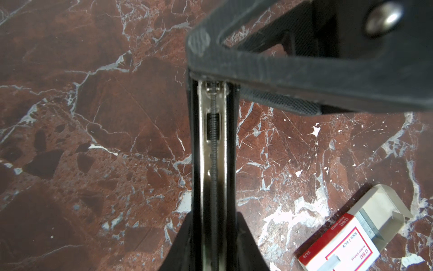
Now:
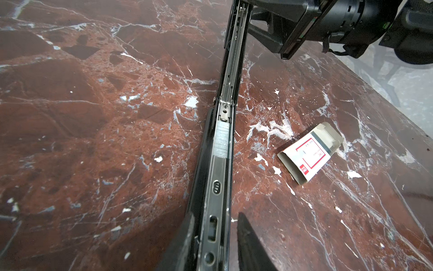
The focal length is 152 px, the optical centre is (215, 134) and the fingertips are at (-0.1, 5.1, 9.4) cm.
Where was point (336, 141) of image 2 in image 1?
[399, 212]
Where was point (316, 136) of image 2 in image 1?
[364, 217]
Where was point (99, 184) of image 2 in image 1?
out of view
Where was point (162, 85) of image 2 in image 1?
[147, 187]
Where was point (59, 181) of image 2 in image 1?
out of view
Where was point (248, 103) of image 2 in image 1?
[266, 175]
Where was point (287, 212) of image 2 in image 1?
out of view
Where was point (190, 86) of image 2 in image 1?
[182, 174]
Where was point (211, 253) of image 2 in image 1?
out of view
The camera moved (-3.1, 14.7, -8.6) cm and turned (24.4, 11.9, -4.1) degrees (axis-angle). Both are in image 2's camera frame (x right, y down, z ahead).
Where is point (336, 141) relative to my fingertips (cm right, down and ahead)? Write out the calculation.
Match in image 1: (399, 212)
Lens distortion: small
Corrected for the turn = (399, 212) rotated by (-24.4, -11.9, 4.1) degrees = (376, 304)
Shift in y = 304 − 141 = 163 px
Pixels from centre = 304 − 134 = 170 px
Depth = (focal length × move down − pixels from centre × move ahead) / shift = (152 × 14.7 − 170 × (-8.6)) / 163 = (2234.4 − (-1462)) / 163 = 3696.4 / 163 = 22.7 cm
Right of the camera = (x − centre x) × depth / focal length = (336 − 215) × 22.7 / 152 = 18.1 cm
Down from the camera = (y − centre y) × depth / focal length = (141 − 134) × 22.7 / 152 = 1.0 cm
Offset = (right, down, depth) − fingertips = (18.1, 1.0, 22.7) − (-0.1, 5.1, 9.4) = (18.2, -4.1, 13.3) cm
Between the fingers? no
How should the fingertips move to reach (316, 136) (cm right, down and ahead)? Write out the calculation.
Match in image 1: (364, 217)
Lens distortion: small
Corrected for the turn = (364, 217) rotated by (-24.4, -11.9, 4.1) degrees = (346, 316)
Shift in y = 316 − 136 = 180 px
Pixels from centre = 316 − 134 = 182 px
Depth = (focal length × move down − pixels from centre × move ahead) / shift = (152 × 14.7 − 182 × (-8.6)) / 180 = (2234.4 − (-1565.2)) / 180 = 3799.6 / 180 = 21.1 cm
Right of the camera = (x − centre x) × depth / focal length = (316 − 215) × 21.1 / 152 = 14.0 cm
Down from the camera = (y − centre y) × depth / focal length = (136 − 134) × 21.1 / 152 = 0.3 cm
Offset = (right, down, depth) − fingertips = (14.0, 0.3, 21.1) − (-0.1, 5.1, 9.4) = (14.1, -4.8, 11.7) cm
Between the fingers? no
